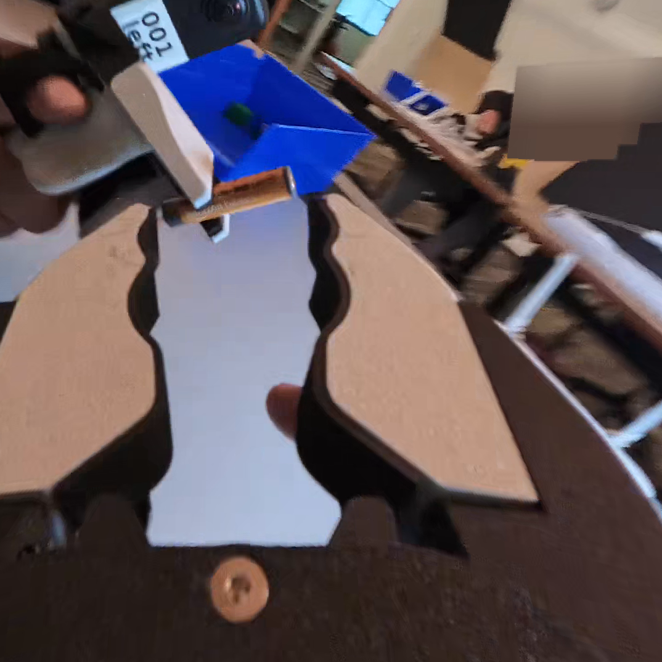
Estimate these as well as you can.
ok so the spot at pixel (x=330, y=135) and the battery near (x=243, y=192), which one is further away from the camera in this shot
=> the spot at pixel (x=330, y=135)
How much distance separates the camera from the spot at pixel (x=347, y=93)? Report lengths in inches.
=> around 90in
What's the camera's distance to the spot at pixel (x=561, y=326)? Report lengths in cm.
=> around 352cm
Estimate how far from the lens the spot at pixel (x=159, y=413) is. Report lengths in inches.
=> around 3in
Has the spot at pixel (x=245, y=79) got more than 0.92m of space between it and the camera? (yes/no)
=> no
